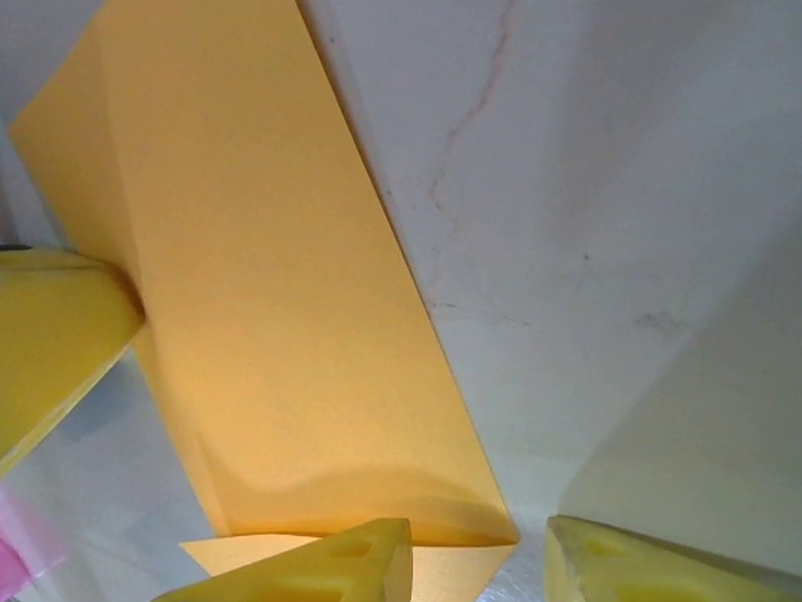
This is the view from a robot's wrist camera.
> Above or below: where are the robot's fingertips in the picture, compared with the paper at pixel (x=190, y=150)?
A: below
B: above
A
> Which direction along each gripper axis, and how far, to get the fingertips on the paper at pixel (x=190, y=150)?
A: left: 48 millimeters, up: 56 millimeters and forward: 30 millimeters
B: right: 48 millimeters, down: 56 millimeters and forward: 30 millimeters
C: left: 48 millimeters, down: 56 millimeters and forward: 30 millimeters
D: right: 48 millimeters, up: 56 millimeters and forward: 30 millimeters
A
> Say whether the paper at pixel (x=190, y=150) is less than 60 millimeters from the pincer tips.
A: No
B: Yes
A
